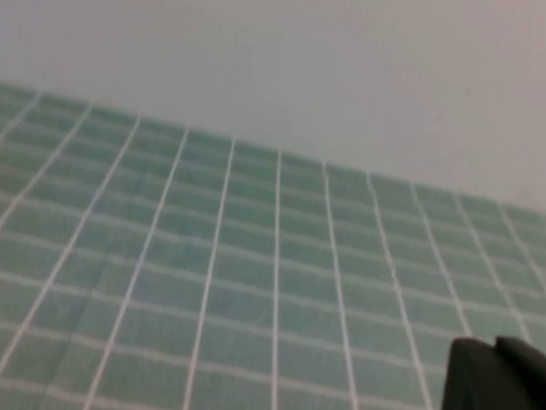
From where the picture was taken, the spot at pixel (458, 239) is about 22 inches away.
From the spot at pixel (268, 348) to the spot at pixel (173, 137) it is 11 inches.
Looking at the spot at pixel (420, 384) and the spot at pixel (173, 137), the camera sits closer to the spot at pixel (420, 384).
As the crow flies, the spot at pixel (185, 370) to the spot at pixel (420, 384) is 6 inches.
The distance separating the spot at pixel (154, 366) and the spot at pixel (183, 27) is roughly 13 inches.
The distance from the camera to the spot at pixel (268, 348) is 14 inches.
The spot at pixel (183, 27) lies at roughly 21 inches from the camera.
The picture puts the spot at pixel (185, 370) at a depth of 13 inches.
